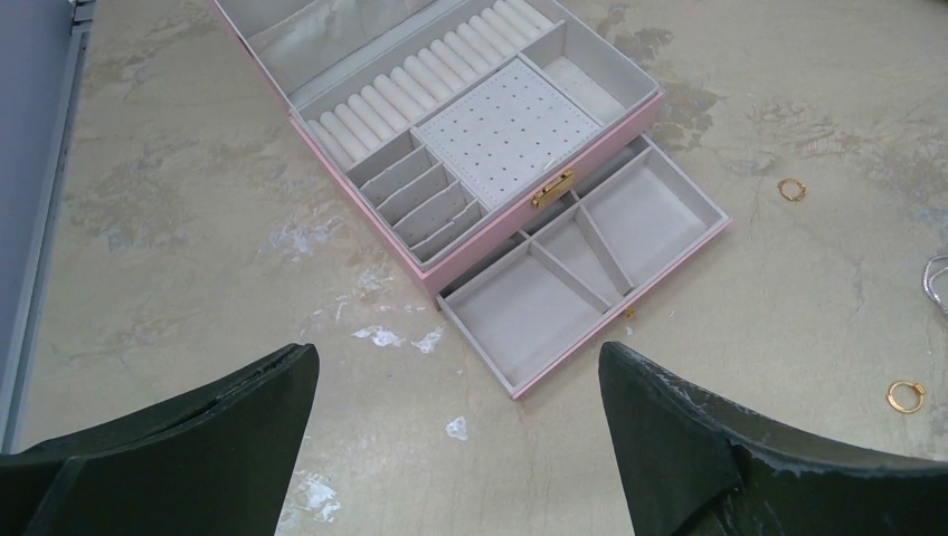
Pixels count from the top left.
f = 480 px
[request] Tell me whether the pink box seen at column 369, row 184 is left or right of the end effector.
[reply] Left.
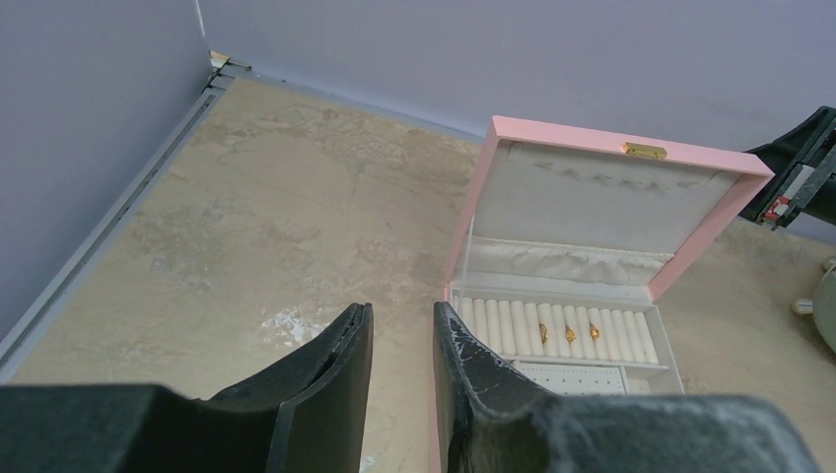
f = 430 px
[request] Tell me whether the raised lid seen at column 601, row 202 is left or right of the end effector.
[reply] Right.
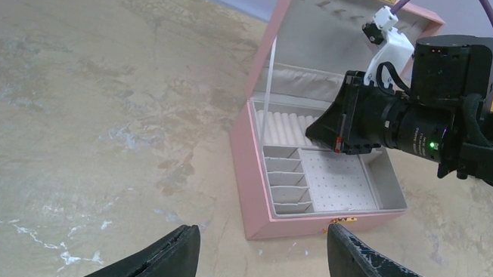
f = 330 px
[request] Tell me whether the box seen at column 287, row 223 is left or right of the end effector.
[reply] Right.
